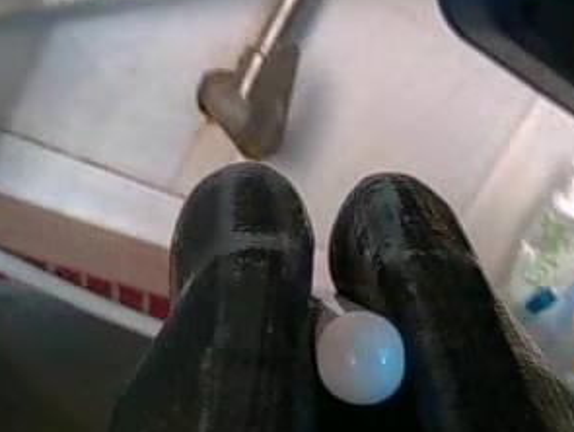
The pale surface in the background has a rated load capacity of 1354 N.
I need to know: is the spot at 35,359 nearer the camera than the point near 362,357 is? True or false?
false

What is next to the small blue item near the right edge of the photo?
A pale, translucent, plastic-like material with some green in it is next to the small blue item.

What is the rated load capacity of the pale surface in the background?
The rated load capacity of the pale surface is 1354 N.

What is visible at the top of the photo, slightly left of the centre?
It is a dull grey-brown, roughly wedge-shaped object with a thin metallic rod extending from it.

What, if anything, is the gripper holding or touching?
The gripper appears to be holding a smooth, white, rounded object between its two dark fingers.

